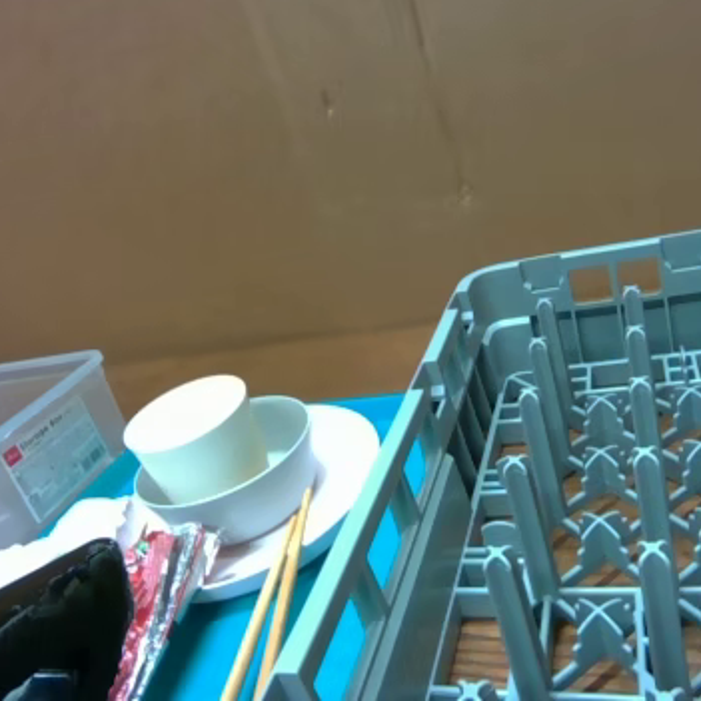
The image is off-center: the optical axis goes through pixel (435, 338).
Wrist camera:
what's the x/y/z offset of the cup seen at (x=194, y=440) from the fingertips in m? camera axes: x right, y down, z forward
-0.135, 0.022, 0.268
